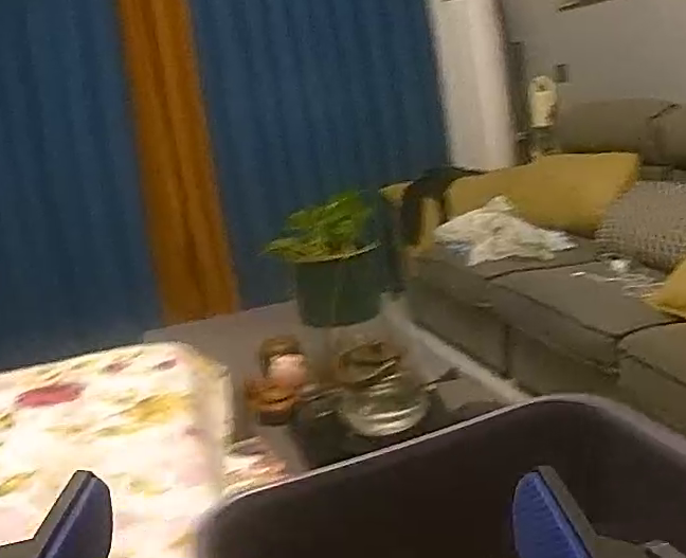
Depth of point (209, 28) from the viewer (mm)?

Around 3083 mm.

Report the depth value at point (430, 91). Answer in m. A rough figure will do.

I'd estimate 3.45 m.

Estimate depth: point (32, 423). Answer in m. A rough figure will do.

About 0.55 m.

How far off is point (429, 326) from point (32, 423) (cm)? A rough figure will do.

I get 223 cm.

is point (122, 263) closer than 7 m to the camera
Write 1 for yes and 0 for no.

1

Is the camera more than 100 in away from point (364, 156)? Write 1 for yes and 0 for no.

1

